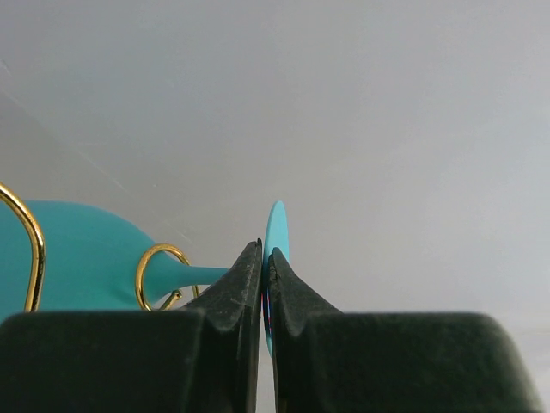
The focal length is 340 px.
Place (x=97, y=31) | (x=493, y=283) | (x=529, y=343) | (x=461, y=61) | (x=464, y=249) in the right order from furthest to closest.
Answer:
(x=529, y=343) > (x=493, y=283) > (x=464, y=249) > (x=461, y=61) > (x=97, y=31)

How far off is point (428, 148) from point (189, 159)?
0.710 feet

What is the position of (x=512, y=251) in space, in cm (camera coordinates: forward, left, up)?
(50.8, -37.2, -6.5)

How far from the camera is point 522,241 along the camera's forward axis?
484mm

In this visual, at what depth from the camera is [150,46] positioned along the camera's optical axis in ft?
0.68

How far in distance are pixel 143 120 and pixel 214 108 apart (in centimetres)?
5.5

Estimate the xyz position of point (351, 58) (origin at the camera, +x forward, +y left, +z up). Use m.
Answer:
(0.226, -0.056, 0.102)

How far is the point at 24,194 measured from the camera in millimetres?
304

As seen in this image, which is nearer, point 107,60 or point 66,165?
point 107,60

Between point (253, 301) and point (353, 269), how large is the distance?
459mm

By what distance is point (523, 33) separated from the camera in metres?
0.23

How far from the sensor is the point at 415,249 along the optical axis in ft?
1.56

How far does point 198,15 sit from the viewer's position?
19.4 cm

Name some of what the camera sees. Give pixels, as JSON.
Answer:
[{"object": "teal bowl", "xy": [77, 251]}]

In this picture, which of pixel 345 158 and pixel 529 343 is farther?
pixel 529 343

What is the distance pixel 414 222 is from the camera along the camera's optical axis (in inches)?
16.31

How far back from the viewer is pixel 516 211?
0.41 metres

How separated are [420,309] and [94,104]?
71.4 centimetres
